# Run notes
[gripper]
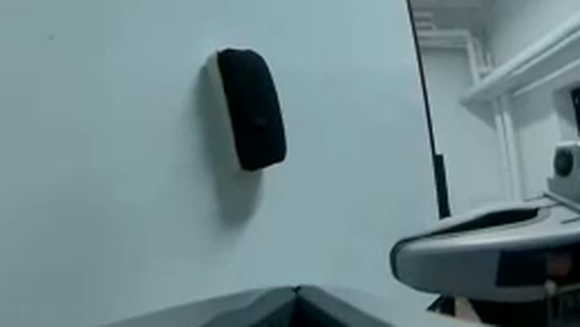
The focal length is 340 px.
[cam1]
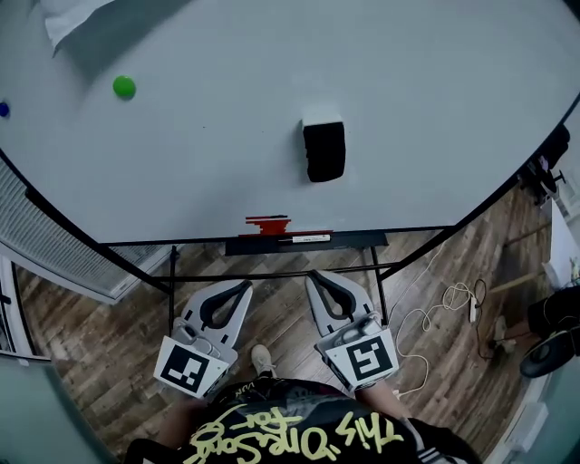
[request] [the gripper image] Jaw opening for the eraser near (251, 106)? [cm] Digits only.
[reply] 4.9
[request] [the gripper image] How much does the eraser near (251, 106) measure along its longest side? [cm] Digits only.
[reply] 10.5
